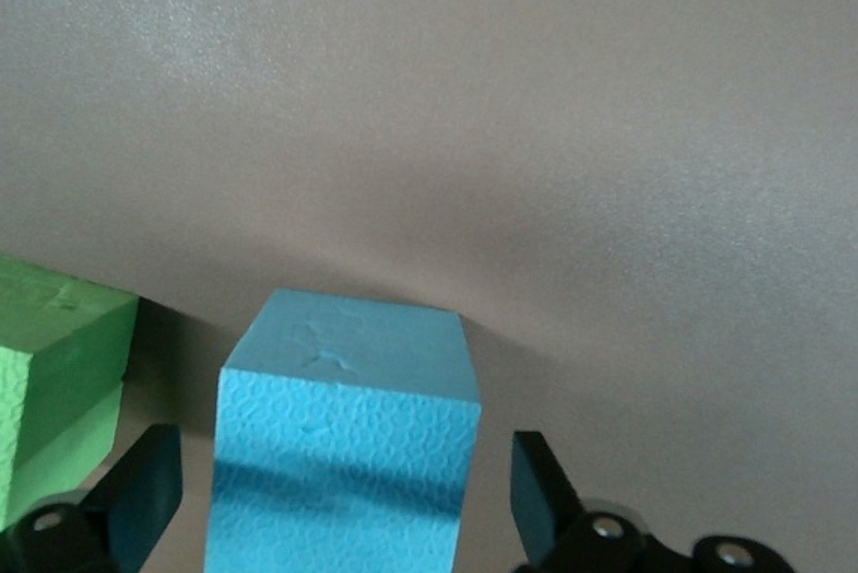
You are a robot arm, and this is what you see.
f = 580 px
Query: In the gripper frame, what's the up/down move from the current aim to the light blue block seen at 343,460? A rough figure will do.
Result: up: 15 millimeters
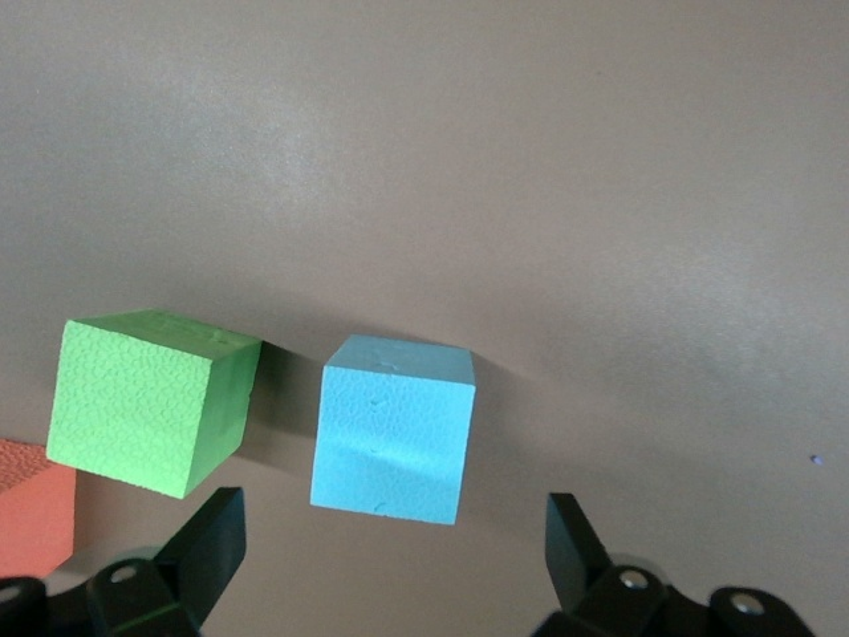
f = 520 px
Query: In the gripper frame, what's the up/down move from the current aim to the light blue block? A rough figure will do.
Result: up: 19 millimeters
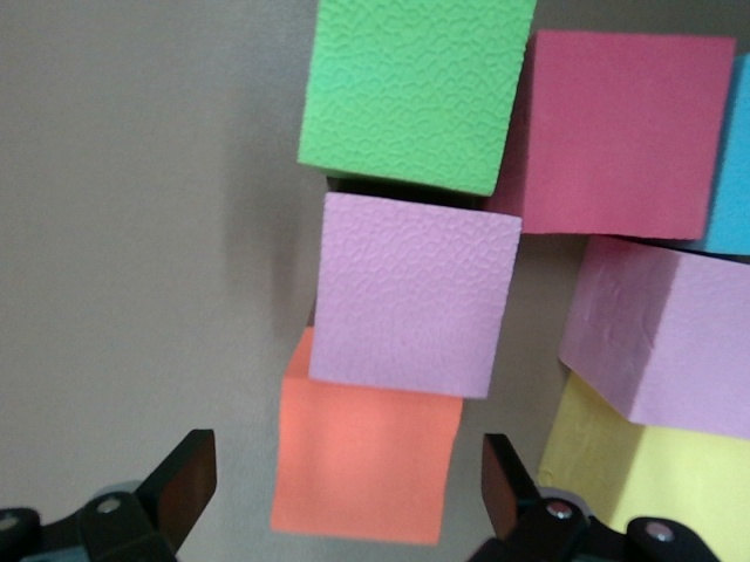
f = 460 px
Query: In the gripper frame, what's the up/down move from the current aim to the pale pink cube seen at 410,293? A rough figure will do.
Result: up: 62 millimeters
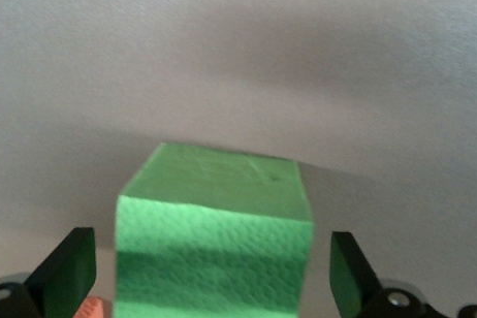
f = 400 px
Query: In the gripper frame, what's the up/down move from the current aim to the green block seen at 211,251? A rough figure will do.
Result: up: 18 millimeters
